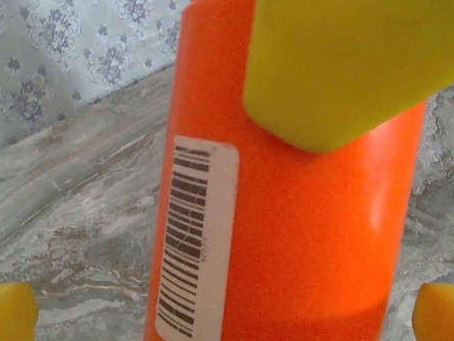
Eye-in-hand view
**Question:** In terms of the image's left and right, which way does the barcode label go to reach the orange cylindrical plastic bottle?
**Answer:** right

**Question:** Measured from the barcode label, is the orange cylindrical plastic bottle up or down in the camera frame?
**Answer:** down

